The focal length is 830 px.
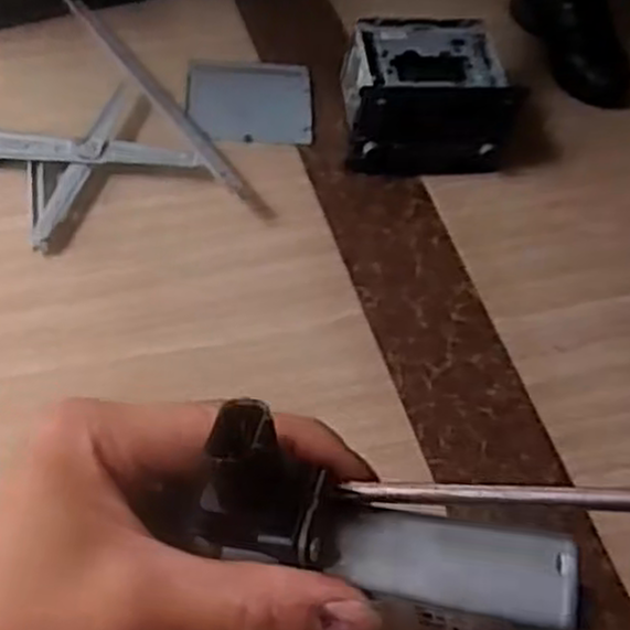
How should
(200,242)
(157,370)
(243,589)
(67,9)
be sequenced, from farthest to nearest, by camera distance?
(67,9) → (200,242) → (157,370) → (243,589)

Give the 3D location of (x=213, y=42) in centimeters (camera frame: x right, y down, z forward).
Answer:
(-16.3, -42.0, 131.6)

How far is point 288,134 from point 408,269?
0.285 metres

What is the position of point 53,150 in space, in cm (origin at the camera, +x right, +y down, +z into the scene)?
(-35.5, -22.4, 109.9)

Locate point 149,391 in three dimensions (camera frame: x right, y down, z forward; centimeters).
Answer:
(-19.5, 8.9, 94.9)

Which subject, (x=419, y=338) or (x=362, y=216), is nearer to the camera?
(x=419, y=338)

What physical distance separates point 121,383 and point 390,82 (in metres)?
0.528

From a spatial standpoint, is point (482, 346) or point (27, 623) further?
point (482, 346)

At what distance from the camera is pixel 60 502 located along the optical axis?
0.219 m

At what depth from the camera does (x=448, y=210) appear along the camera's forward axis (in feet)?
3.845

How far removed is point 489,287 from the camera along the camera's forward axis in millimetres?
1102

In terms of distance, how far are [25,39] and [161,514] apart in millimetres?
1203

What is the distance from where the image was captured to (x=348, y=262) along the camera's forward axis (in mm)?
1081

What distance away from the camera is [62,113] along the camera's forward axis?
3.773 feet

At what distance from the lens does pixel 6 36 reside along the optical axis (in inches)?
49.46

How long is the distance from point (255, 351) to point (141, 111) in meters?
0.418

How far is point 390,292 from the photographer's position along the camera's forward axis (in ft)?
3.491

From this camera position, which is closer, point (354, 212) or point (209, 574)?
point (209, 574)

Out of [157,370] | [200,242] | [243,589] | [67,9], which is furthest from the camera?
[67,9]

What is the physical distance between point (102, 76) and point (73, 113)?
0.258 ft

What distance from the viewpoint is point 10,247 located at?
3.399 feet

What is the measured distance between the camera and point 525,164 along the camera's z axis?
4.220 ft

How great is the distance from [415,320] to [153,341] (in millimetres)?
319
